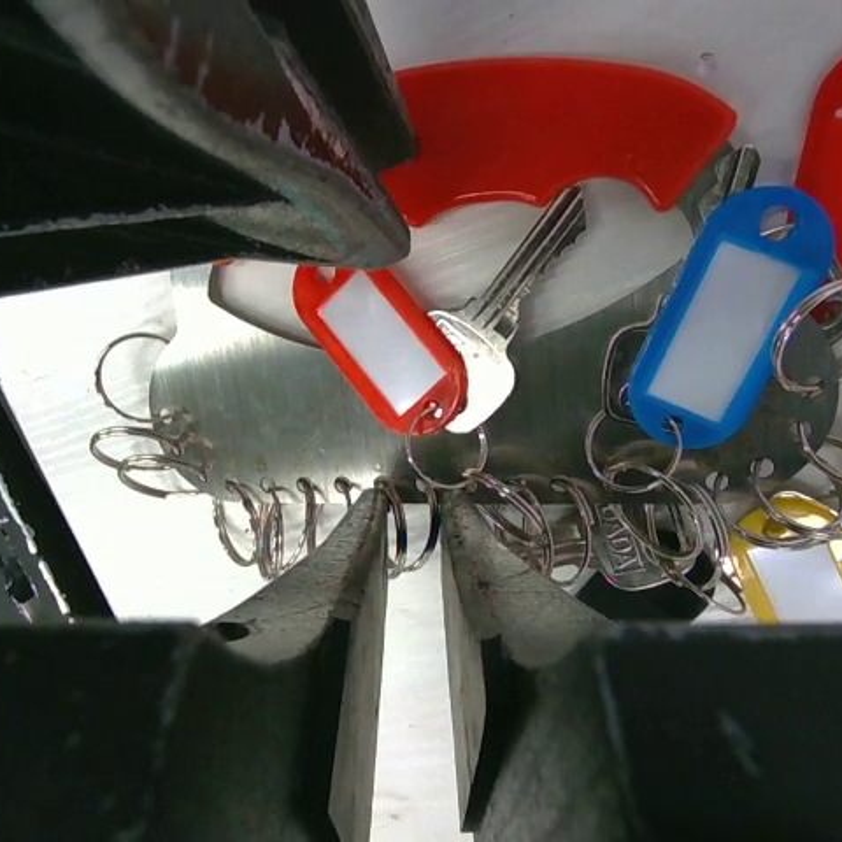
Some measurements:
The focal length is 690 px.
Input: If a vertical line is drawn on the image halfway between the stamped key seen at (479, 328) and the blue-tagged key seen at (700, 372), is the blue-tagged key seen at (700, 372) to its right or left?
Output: right
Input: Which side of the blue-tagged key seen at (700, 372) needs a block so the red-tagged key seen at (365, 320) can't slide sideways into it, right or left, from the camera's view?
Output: left
